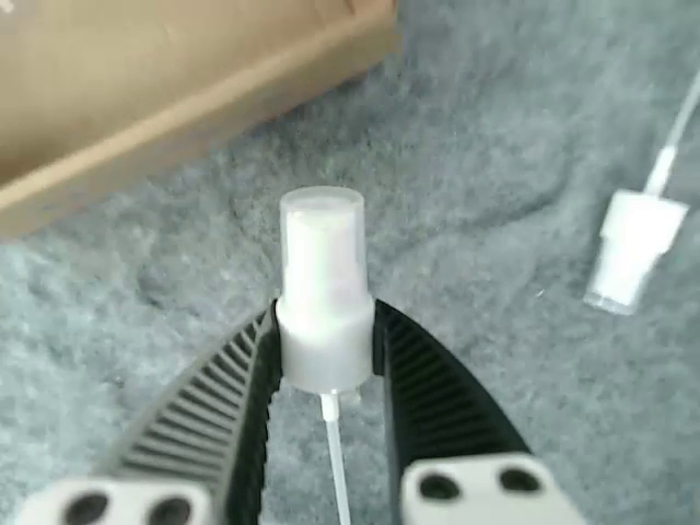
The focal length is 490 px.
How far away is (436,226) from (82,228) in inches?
4.98

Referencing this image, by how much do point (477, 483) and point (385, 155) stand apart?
0.117 meters

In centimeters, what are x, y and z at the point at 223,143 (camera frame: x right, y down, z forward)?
(-4.3, -4.3, 16.9)

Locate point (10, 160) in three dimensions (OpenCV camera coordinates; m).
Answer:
(-0.120, -0.039, 0.175)

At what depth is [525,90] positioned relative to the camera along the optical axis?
0.525 feet

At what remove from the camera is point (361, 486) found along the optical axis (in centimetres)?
19.6

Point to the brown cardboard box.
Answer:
(165, 109)

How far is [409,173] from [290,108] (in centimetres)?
4.5

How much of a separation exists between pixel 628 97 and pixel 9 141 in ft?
0.688

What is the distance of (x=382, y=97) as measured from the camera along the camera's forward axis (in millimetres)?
163

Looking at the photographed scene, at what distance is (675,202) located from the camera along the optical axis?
0.538ft

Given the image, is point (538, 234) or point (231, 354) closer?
point (231, 354)

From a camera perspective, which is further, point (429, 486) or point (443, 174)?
point (443, 174)

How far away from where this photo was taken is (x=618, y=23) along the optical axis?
0.505ft

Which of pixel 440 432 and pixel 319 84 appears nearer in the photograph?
pixel 440 432

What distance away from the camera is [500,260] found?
0.173 metres

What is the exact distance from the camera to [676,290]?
0.172m

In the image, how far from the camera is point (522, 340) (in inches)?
7.06
